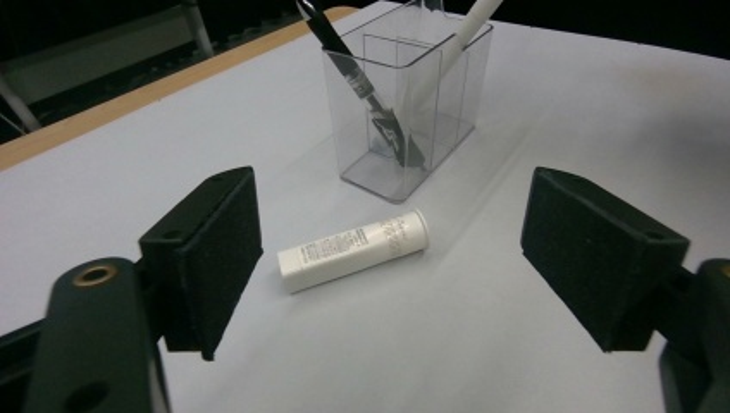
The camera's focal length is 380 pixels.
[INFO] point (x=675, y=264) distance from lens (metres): 0.07
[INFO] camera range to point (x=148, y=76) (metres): 1.66
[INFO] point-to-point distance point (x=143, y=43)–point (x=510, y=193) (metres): 1.81
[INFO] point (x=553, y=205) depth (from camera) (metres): 0.09
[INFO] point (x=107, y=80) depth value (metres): 1.53
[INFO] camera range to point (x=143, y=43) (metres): 1.58
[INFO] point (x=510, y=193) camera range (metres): 0.27
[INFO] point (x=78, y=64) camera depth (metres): 1.44
